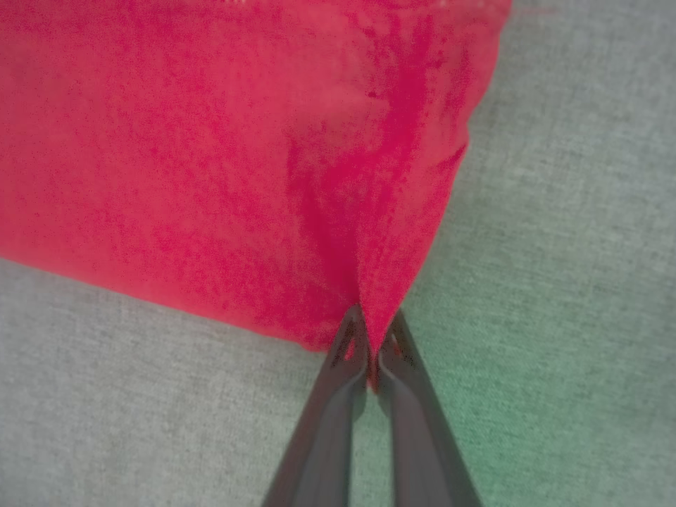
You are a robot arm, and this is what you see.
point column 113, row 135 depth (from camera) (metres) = 0.104
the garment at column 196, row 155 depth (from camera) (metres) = 0.101
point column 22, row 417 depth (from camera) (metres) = 0.129
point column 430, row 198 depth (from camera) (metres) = 0.090
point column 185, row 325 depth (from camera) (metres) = 0.114
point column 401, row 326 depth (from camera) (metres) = 0.085
